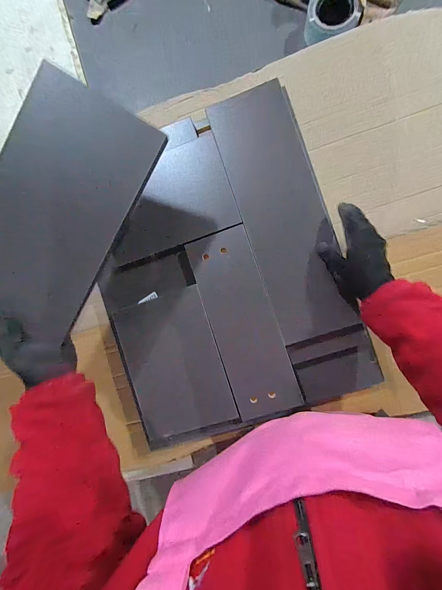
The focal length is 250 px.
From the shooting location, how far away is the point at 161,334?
460 mm

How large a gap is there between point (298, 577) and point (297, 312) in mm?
340

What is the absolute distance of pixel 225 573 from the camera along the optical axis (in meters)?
0.16

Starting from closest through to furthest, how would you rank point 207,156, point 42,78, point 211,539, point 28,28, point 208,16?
point 211,539 → point 42,78 → point 207,156 → point 208,16 → point 28,28

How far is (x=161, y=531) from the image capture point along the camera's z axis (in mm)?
209

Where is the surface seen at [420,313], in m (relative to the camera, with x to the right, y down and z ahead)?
(0.246, 0.023, 0.308)

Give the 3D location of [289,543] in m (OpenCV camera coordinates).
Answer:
(0.042, 0.150, 0.151)

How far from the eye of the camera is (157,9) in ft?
1.91

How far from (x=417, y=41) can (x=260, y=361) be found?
2.052 feet

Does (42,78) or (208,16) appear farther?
(208,16)

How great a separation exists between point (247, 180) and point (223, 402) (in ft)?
1.30

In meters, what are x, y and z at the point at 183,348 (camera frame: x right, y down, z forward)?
(-0.069, 0.097, 0.453)

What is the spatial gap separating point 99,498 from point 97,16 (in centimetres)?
97.4

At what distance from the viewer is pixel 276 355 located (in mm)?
440

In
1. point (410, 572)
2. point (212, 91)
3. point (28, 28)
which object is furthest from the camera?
point (28, 28)

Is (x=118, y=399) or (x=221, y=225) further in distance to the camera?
(x=118, y=399)

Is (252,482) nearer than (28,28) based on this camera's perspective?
Yes

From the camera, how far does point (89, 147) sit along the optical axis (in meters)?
0.40

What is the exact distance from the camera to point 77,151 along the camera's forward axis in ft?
1.27

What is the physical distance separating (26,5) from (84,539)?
44.48 inches

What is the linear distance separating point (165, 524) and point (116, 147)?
0.51 metres

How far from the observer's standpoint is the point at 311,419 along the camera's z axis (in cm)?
25.3

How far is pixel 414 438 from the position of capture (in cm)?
21.4
